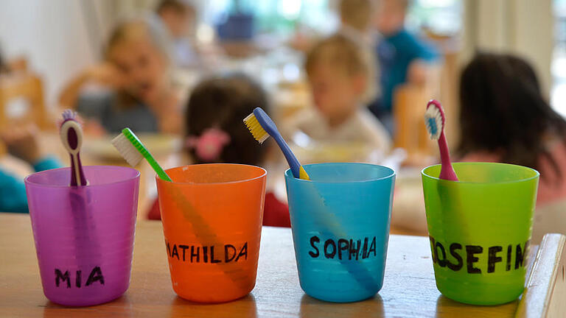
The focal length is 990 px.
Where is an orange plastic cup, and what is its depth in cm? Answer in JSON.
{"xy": [212, 230], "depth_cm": 69.9}
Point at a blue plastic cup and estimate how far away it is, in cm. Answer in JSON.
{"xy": [341, 228], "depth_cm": 68.8}
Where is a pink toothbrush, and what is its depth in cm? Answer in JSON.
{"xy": [438, 135], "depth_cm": 67.4}
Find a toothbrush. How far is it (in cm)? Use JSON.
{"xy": [320, 209], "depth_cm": 68.8}
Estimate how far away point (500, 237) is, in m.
0.682
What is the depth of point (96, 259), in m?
0.704
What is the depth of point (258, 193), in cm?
71.1
